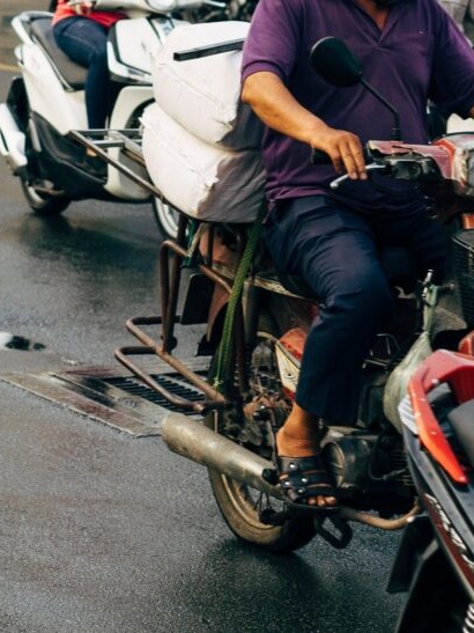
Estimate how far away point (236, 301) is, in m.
5.49
